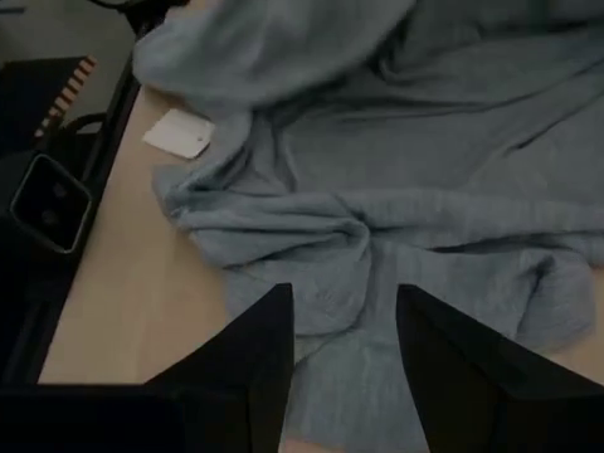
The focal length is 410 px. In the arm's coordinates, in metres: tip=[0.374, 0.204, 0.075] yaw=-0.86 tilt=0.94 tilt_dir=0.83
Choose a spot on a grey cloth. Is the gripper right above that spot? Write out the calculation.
Grey cloth: pixel (458, 151)
Going straight down, the gripper lands at: (362, 373)
Gap right in the image ≈ 0.065 m
Gap up in the image ≈ 0.121 m
Image right, in the arm's axes = (cos(yaw), sin(yaw)) = (cos(-0.86), sin(-0.86)) = (0.652, -0.758)
Image up, in the arm's axes = (-sin(yaw), cos(yaw)) = (0.758, 0.652)
Move = gap right × image right + gap up × image up = 0.065 × (0.652, -0.758) + 0.121 × (0.758, 0.652) = (0.134, 0.030) m
Goal = tip + move = (0.374, 0.204) + (0.134, 0.030) = (0.508, 0.234) m
Distance to move = √(0.134² + 0.030²) = 0.137 m
Lined up (within 0.02 m)? 0.137 ≥ 0.02, so no
